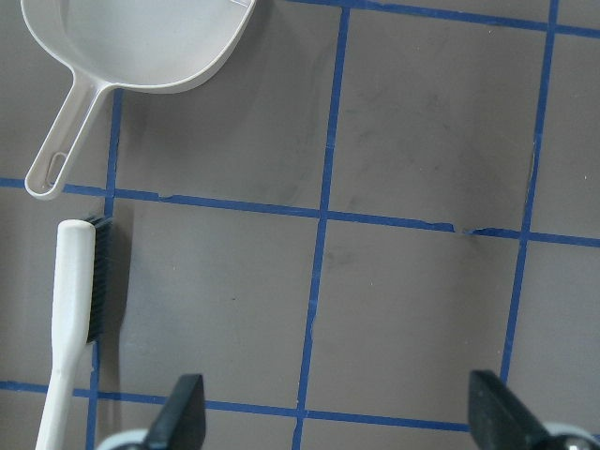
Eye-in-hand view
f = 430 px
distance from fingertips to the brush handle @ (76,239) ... 14.7 in
